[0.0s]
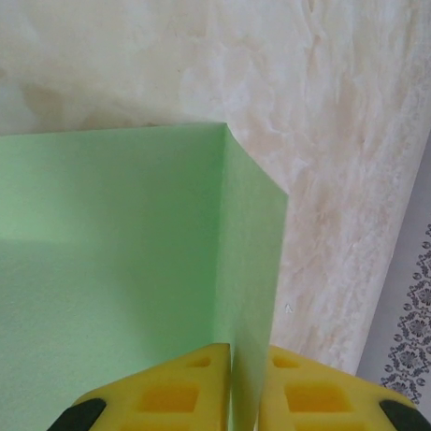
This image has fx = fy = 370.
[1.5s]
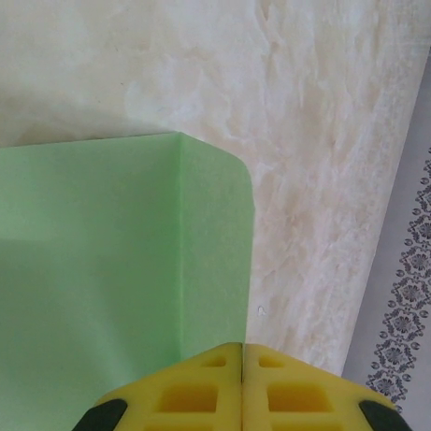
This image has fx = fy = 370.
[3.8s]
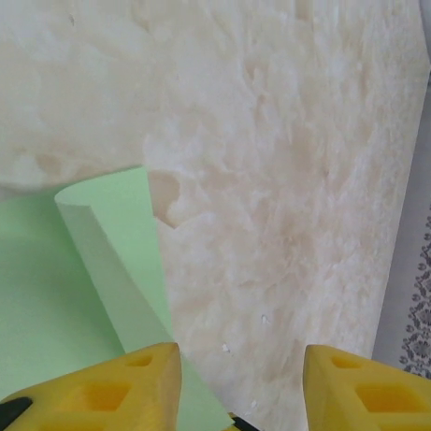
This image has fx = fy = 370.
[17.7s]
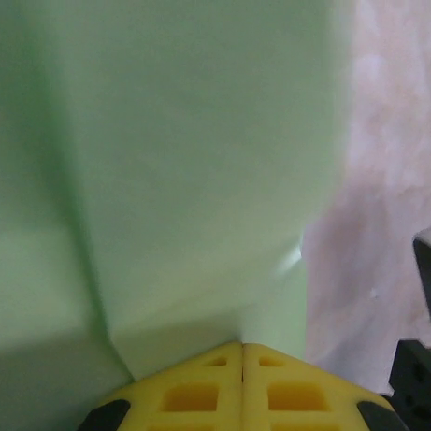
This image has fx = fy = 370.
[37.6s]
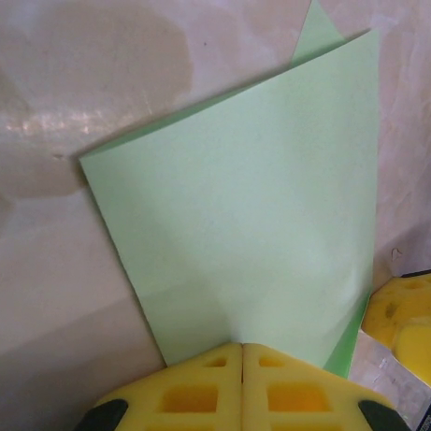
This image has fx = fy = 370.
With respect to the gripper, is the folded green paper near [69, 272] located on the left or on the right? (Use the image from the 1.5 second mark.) Left.
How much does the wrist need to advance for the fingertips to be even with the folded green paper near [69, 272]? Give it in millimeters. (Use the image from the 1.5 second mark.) 27 mm.
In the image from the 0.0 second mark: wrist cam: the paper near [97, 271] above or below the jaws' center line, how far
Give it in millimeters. Up 12 mm.
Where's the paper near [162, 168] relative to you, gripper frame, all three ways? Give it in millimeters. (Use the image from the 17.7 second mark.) Left 14 mm, up 53 mm, back 8 mm.
